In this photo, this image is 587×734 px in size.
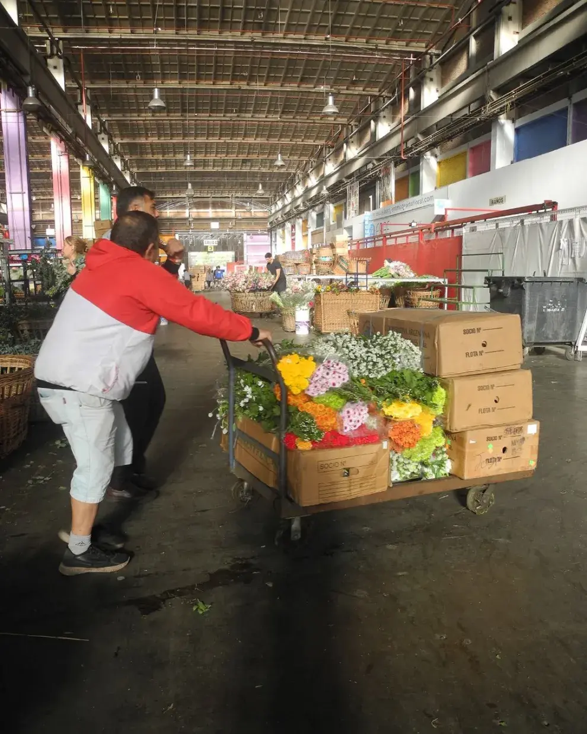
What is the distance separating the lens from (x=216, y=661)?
2076 mm

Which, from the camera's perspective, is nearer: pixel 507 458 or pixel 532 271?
pixel 507 458

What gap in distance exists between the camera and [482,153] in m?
16.9

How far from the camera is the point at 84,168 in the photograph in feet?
73.3

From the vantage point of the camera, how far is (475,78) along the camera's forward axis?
51.4 feet

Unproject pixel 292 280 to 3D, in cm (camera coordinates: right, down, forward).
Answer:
(-4, -249, 1573)

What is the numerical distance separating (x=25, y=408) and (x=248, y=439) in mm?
2362

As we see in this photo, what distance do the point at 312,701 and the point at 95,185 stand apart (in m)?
28.0

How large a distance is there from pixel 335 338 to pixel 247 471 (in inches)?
39.4

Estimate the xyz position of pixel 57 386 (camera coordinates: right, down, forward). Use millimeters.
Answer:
(-1054, 86, 2449)

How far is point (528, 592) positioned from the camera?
251 cm

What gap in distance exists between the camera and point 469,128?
16.3m

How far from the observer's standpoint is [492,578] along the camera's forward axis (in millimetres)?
2625

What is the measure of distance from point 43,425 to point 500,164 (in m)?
14.4

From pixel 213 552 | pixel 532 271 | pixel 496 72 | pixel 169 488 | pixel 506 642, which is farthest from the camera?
pixel 496 72

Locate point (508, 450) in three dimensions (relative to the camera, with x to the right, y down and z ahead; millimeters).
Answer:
(1264, 493, 3229)

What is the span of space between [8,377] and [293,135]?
26888 millimetres

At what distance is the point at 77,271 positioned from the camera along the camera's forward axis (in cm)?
567

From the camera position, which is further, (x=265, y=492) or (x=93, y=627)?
(x=265, y=492)

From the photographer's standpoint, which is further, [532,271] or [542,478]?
[532,271]

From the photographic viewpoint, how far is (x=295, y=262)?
64.9 feet

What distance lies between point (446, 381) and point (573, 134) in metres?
12.9

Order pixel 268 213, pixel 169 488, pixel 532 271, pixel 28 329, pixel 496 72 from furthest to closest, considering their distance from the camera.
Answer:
pixel 268 213
pixel 496 72
pixel 532 271
pixel 28 329
pixel 169 488
